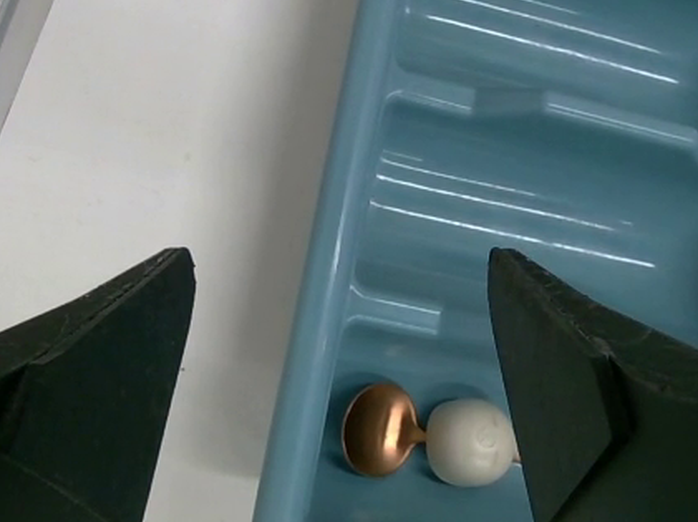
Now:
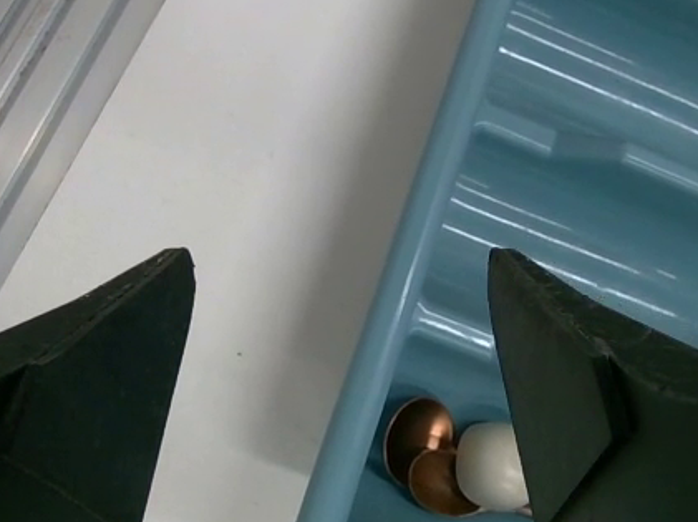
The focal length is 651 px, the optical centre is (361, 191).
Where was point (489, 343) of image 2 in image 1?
[437, 324]
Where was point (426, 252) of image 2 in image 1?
[351, 234]
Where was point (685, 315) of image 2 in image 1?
[635, 256]
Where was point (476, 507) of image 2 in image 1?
[444, 486]
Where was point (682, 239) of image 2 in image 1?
[620, 180]
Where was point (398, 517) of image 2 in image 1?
[365, 509]
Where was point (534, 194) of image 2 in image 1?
[463, 157]
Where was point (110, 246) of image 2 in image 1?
[28, 278]
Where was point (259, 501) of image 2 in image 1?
[223, 514]
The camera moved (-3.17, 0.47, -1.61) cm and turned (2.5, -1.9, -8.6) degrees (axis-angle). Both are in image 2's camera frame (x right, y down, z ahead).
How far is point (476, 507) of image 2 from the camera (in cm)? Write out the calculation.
In image 1: (444, 486)
Lens distortion: small
Without the rotation = (444, 486) rotated by (-2.5, 1.9, 8.6) degrees = (420, 533)
Parallax in x = 420 - 476 = -56 px
Pixels from centre = 420 - 361 = 59 px
Depth = (focal length * move right - pixels from centre * move ahead) / parallax = (651 * (-3.17) - 59 * (-1.61)) / (-56) = (-2063.67 - (-94.99)) / (-56) = -1968.68 / (-56) = 35.2 cm
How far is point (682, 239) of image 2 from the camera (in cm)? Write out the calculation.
In image 1: (620, 180)
Lens distortion: small
Without the rotation = (620, 180) rotated by (-2.5, 1.9, 8.6) degrees = (642, 249)
Parallax in x = 642 - 682 = -40 px
Pixels from centre = 642 - 361 = 281 px
Depth = (focal length * move right - pixels from centre * move ahead) / parallax = (651 * (-3.17) - 281 * (-1.61)) / (-40) = (-2063.67 - (-452.41)) / (-40) = -1611.26 / (-40) = 40.3 cm
